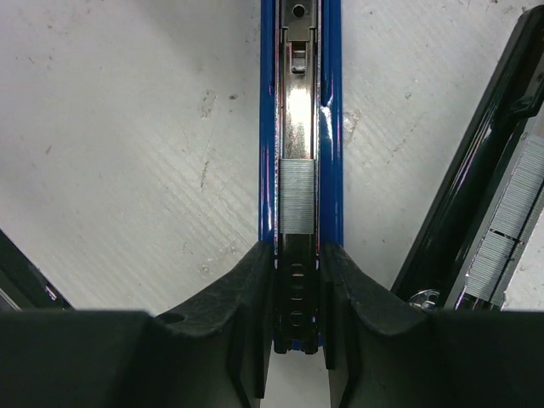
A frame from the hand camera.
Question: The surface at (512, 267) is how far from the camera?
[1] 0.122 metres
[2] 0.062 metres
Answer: 1

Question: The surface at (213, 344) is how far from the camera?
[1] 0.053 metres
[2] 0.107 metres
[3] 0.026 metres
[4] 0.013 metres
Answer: 1

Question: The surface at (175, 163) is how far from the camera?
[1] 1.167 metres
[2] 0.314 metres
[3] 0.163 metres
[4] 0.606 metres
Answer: 3

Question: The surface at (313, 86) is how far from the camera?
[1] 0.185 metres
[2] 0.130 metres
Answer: 2

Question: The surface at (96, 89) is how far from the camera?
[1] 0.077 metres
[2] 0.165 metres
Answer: 2

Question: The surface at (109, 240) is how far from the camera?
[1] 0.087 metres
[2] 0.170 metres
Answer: 2

